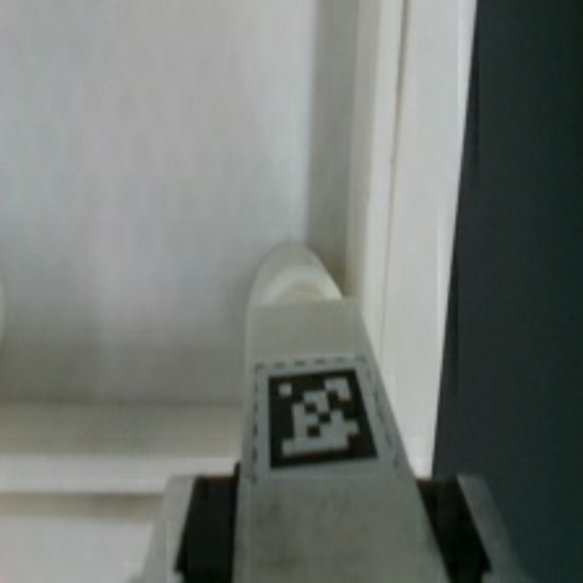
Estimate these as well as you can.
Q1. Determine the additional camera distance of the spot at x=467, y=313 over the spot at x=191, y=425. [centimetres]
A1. 2.4

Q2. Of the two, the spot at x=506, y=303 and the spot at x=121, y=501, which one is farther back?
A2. spot at x=506, y=303

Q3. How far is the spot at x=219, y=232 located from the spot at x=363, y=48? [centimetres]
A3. 6.0

